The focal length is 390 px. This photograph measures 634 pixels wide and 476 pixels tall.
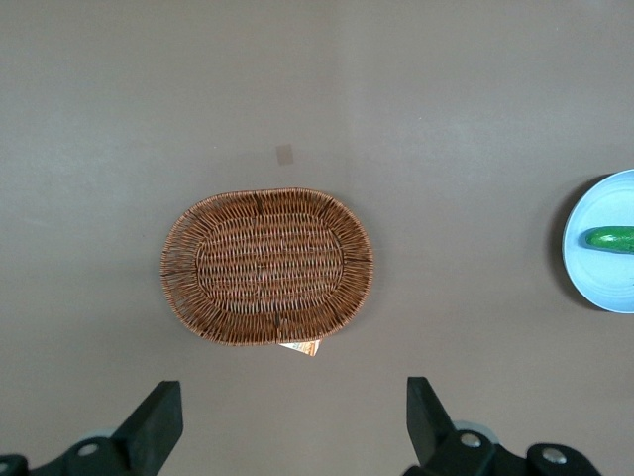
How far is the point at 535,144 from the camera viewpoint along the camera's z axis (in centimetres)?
57.2

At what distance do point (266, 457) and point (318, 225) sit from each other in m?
0.388

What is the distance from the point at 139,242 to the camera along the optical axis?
1.880ft

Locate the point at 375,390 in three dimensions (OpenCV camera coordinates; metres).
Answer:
(0.090, 0.235, 0.614)

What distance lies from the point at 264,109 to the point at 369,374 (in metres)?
0.435

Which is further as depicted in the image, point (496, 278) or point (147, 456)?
point (496, 278)

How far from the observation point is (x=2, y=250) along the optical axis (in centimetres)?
50.2

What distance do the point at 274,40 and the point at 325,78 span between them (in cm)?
8.8

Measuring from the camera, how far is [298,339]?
56.0 cm

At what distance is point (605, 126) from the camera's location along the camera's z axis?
57.2cm

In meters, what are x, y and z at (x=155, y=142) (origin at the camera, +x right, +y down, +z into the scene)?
(-0.239, -0.146, 0.555)

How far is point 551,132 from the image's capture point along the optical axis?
57.0cm

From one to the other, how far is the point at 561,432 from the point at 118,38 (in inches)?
36.26

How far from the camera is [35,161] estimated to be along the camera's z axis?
0.554 m

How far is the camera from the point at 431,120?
0.562 m

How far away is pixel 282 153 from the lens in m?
0.563

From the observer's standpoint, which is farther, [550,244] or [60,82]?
[550,244]

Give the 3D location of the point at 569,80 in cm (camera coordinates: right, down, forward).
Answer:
(36.7, -23.9, 56.2)

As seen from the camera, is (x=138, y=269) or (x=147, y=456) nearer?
(x=147, y=456)

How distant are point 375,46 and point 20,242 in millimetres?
595

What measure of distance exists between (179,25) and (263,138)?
0.193 metres
